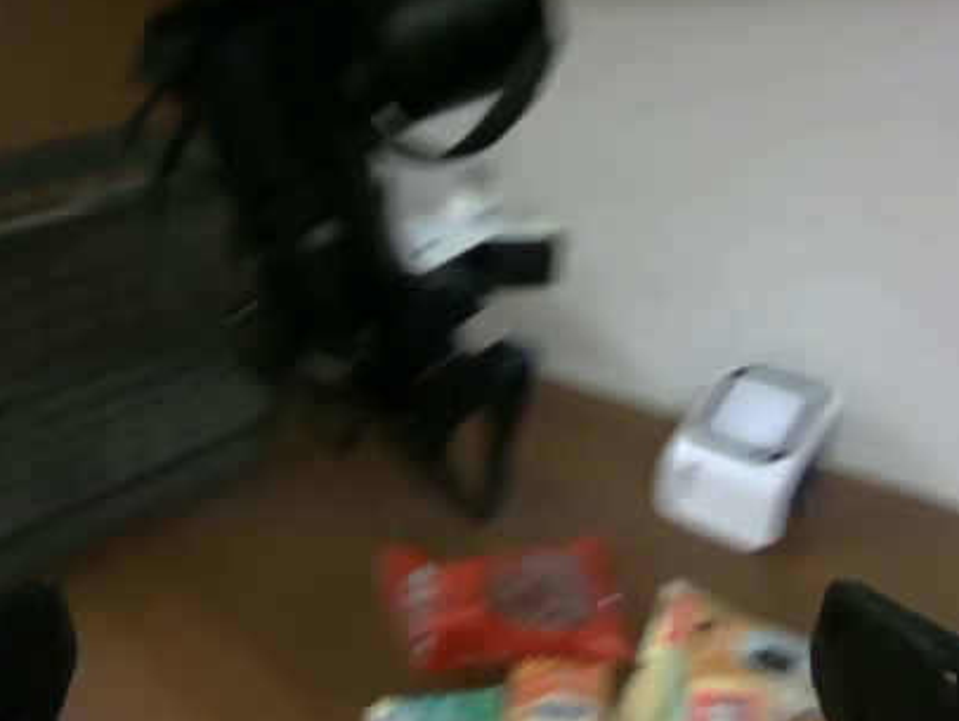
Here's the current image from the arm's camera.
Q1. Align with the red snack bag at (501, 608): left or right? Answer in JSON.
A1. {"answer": "right"}

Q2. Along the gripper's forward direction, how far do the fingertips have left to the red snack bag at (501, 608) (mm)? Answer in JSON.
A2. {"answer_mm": 290}

